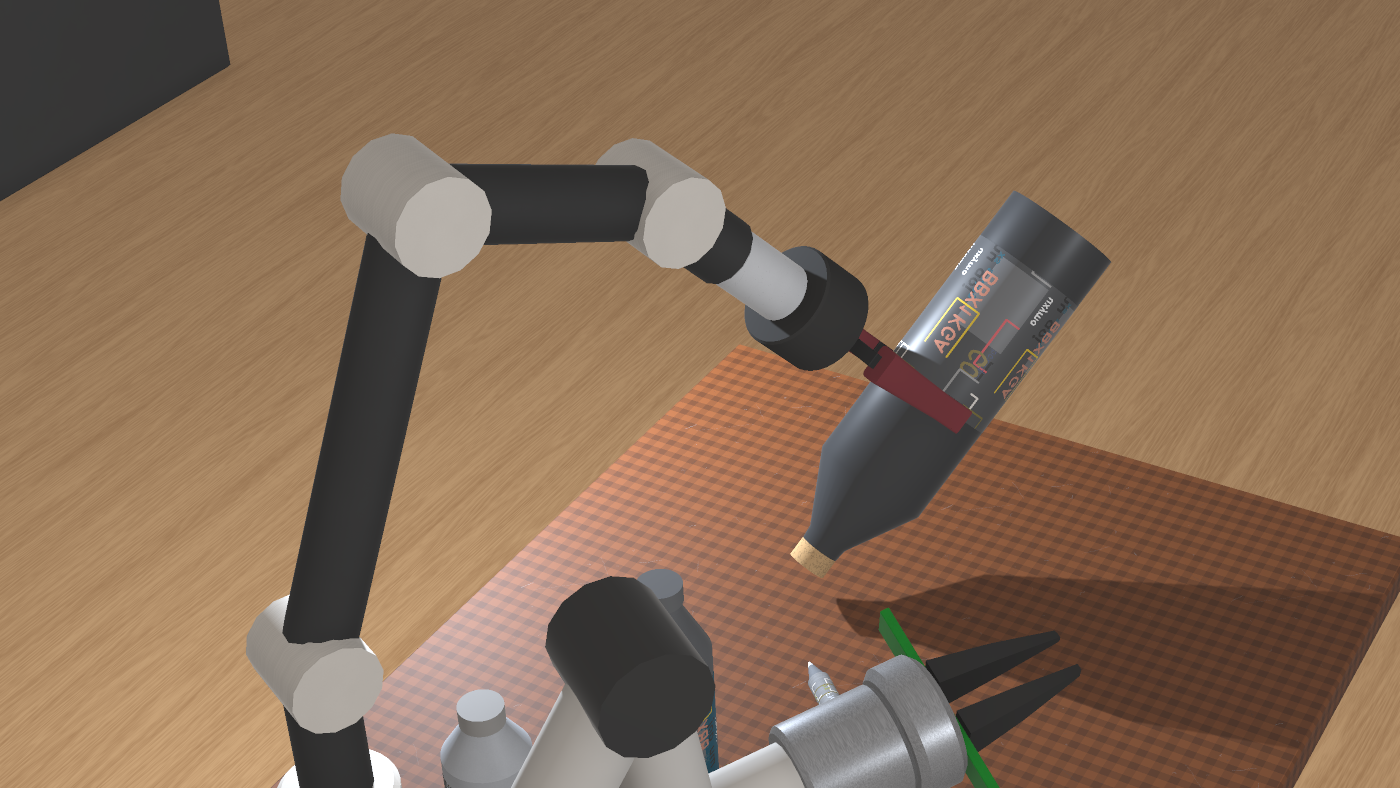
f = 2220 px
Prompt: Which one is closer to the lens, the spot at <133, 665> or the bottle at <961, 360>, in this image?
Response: bottle at <961, 360>

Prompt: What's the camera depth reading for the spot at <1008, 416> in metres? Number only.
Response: 3.06

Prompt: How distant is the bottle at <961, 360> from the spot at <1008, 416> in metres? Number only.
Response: 1.50

